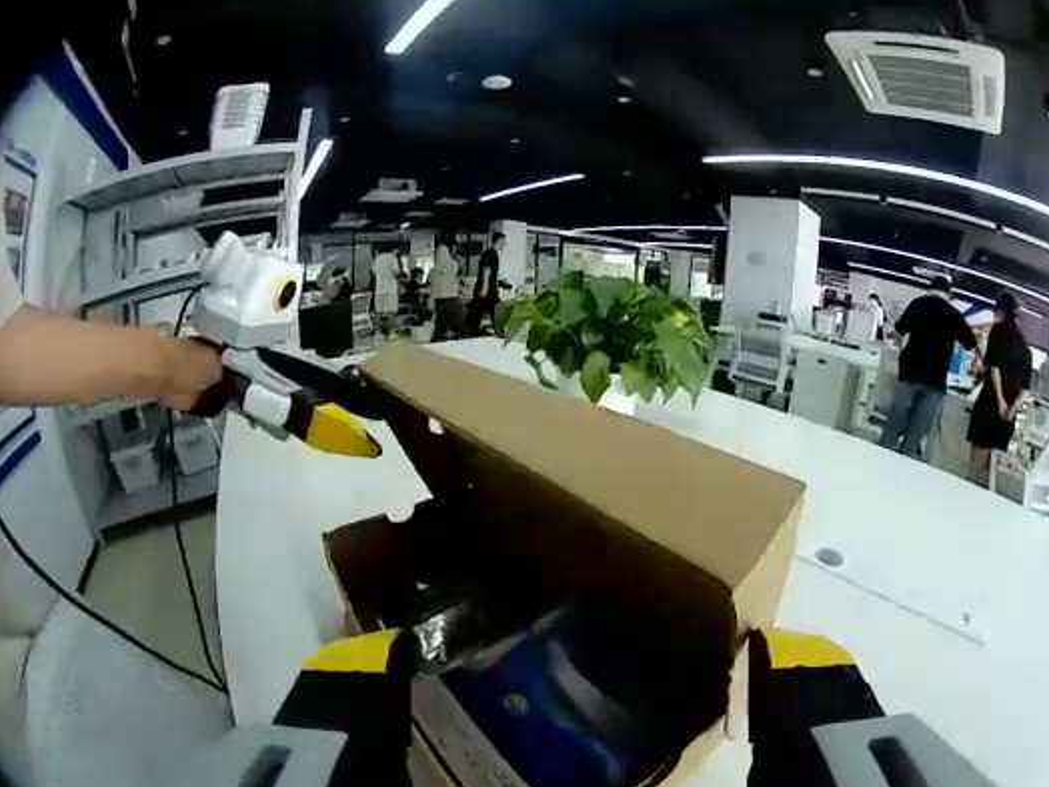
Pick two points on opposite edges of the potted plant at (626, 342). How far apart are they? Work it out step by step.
Physical span ≈ 36.2 cm
Edges: (500, 320), (711, 357)
Apparent span = √((711 − 500)² + (357 − 320)²) = 214 px
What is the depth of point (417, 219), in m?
5.590
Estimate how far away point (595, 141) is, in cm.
363.3
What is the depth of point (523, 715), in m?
0.193
